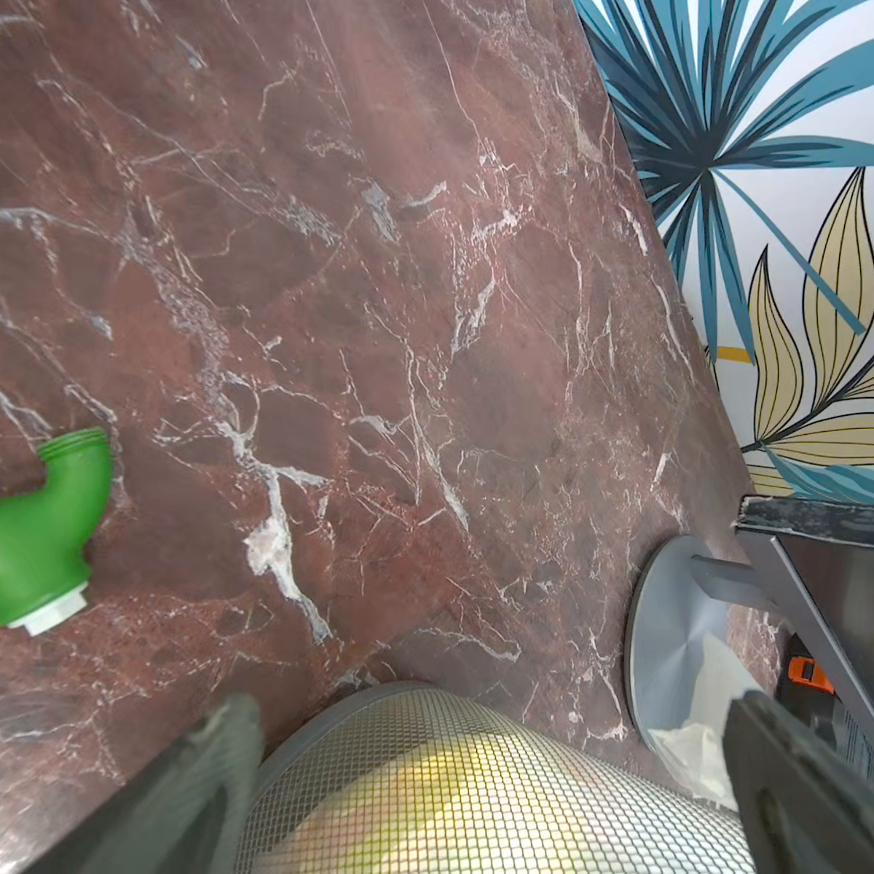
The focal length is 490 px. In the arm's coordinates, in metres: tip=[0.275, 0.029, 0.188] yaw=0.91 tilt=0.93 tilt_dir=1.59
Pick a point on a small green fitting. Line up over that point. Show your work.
Small green fitting: at (0, 553)
Spot straight below the gripper: (207, 576)
Error right in the picture: about -0.065 m
Error up in the picture: about 0.019 m
Picture right, in the arm's axes = (cos(yaw), sin(yaw)) = (cos(0.91), sin(0.91)) = (0.614, 0.790)
Picture up, in the arm's axes = (-sin(yaw), cos(yaw)) = (-0.790, 0.614)
Move = error right * picture right + error up * picture up = -0.065 * (0.614, 0.790) + 0.019 * (-0.790, 0.614) = (-0.055, -0.040) m
Goal = tip + move = (0.275, 0.029) + (-0.055, -0.040) = (0.220, -0.011) m
Distance to move = sqrt((-0.055)^2 + (-0.040)^2) = 0.068 m
Lined up already (within 0.02 m)? 0.068 >= 0.02, so no
